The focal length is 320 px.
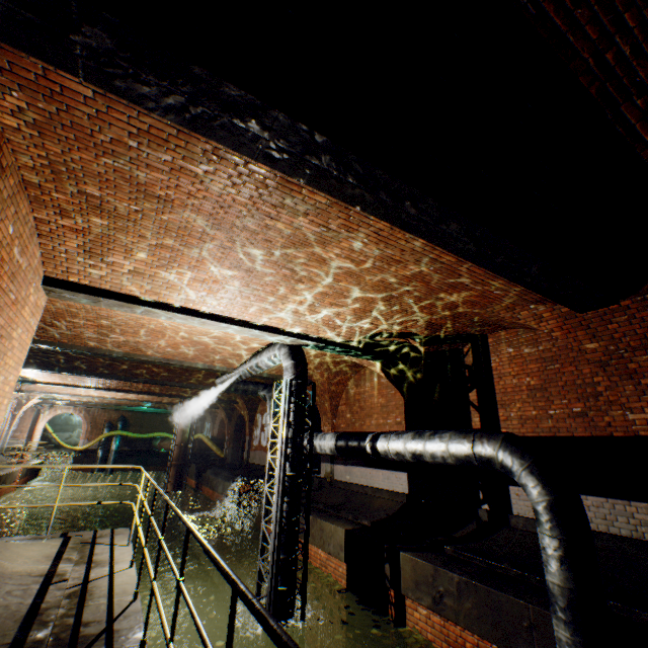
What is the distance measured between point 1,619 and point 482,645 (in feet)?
20.4

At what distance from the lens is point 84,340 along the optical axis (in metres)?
9.41

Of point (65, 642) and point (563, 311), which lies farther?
point (563, 311)

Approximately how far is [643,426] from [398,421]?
599 cm

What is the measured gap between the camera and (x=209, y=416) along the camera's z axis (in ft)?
97.3

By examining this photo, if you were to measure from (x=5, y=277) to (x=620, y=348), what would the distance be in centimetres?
929

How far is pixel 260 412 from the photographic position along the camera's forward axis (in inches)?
821

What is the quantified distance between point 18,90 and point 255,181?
6.53 ft

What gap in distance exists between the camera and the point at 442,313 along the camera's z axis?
718 cm

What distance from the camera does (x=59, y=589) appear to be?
4.09m

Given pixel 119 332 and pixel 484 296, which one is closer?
pixel 484 296

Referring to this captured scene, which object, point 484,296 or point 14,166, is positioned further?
point 484,296

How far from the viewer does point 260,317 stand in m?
7.09

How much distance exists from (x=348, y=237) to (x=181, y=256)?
2.80 m

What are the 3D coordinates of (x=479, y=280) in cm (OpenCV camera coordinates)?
(255, -71, 531)

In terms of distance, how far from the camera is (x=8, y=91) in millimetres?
2693

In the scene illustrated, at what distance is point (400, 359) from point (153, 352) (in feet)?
25.3

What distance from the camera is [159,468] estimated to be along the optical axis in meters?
32.9

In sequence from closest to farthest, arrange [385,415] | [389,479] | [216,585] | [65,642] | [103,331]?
[65,642], [103,331], [389,479], [385,415], [216,585]

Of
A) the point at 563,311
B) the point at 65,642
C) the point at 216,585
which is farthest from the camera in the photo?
the point at 216,585

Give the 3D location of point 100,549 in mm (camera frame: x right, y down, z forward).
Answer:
(-4091, 4128, 5938)

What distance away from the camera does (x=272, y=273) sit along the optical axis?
577cm

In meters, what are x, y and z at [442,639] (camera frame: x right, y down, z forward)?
(2.00, 5.30, 5.45)
